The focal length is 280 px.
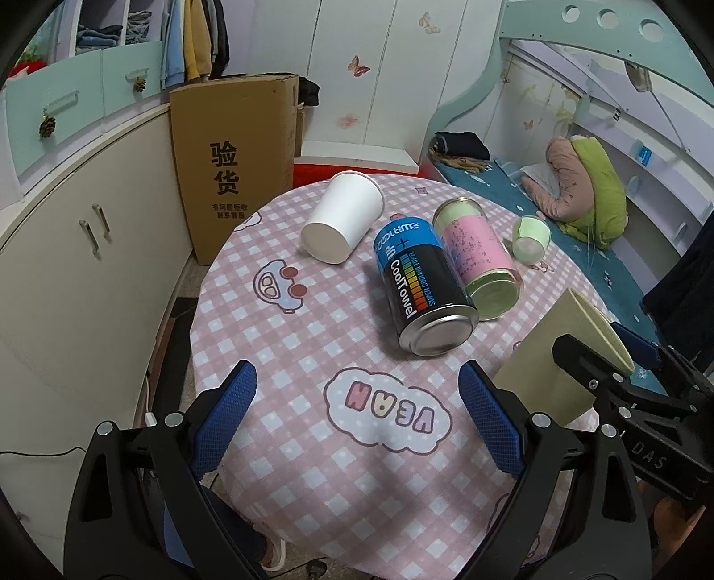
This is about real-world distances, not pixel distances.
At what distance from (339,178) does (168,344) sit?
40.09 inches

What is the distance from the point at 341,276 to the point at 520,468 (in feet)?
0.763

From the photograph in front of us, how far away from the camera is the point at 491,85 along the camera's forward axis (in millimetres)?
1202

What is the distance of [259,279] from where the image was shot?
0.250 meters

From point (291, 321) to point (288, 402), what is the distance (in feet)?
0.235

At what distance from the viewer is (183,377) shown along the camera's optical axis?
0.821 metres

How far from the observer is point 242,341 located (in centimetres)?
20.2

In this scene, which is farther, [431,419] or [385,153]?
[385,153]

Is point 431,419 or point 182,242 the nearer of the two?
point 431,419

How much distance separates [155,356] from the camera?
804mm

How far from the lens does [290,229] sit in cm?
31.1

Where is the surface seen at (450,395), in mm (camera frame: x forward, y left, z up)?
(197, -73, -85)

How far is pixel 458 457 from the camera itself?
161 millimetres

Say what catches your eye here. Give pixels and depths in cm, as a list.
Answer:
- white paper cup [341,217]: 25.1 cm
- pink checked tablecloth [312,338]: 21.6 cm
- cardboard box [232,164]: 84.8 cm
- pink-labelled jar [475,258]: 22.8 cm
- small mint-green cup [530,236]: 31.0 cm

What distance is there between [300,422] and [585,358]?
177 mm

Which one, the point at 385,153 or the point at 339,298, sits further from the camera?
the point at 385,153

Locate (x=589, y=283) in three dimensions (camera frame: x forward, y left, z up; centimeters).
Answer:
(34.8, -40.0, 0.6)

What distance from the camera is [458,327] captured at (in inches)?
7.30
